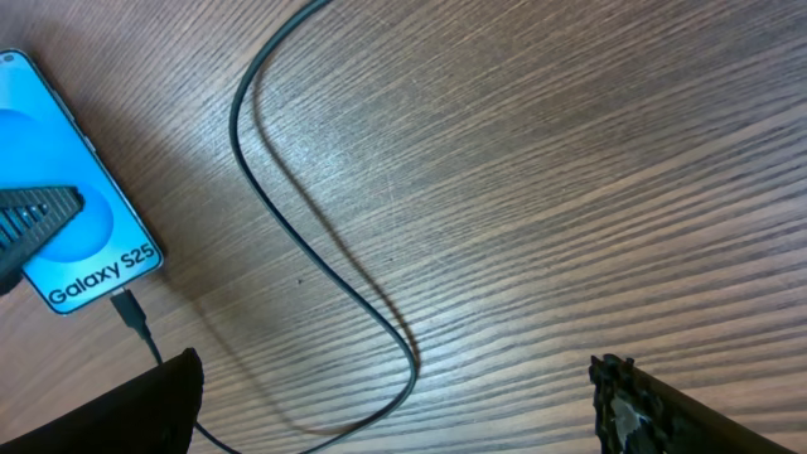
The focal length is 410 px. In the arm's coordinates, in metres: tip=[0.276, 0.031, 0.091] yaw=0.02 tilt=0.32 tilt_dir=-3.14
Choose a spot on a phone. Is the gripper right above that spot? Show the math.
Phone: pixel (102, 252)
Spot straight below the gripper: (473, 212)
Gap right in the image: about -0.229 m
Gap up in the image: about -0.050 m
Image right, in the arm's axes = (cos(yaw), sin(yaw)) = (cos(0.02), sin(0.02)) = (1.000, 0.020)
Image up, in the arm's axes = (-sin(yaw), cos(yaw)) = (-0.020, 1.000)
Move = gap right * image right + gap up * image up = -0.229 * (1.000, 0.020) + (-0.050) * (-0.020, 1.000) = (-0.228, -0.055) m
Target = tip + move = (0.276, 0.031) + (-0.228, -0.055) = (0.048, -0.024) m
Length of the move = sqrt((-0.228)^2 + (-0.055)^2) = 0.235 m
Lined up (within 0.02 m)? 0.235 >= 0.02, so no
